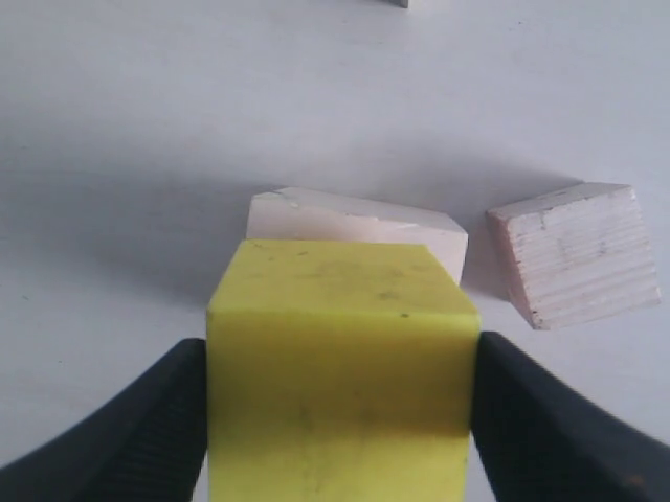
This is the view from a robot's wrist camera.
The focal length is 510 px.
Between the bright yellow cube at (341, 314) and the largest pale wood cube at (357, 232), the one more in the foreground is the bright yellow cube.
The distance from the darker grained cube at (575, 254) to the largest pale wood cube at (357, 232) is 9 cm.
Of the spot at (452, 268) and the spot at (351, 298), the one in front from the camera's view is the spot at (351, 298).
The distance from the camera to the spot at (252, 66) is 26 cm.
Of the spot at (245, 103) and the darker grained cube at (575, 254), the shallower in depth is the darker grained cube at (575, 254).
